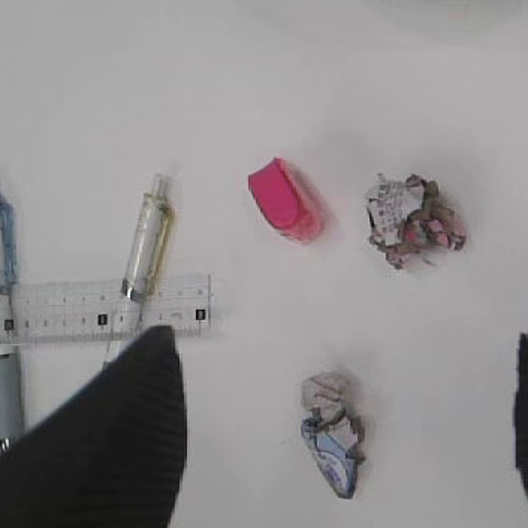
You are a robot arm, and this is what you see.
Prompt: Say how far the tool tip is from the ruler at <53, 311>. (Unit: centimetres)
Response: 28.5 centimetres

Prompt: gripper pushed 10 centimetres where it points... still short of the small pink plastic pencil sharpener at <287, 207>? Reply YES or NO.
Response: YES

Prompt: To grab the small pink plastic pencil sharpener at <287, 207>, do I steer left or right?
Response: left

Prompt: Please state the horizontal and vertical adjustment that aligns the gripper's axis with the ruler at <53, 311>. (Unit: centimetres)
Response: left: 14.1 centimetres and down: 13.1 centimetres

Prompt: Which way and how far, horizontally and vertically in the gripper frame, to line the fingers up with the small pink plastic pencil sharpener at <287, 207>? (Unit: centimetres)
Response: left: 2.2 centimetres and down: 6.7 centimetres

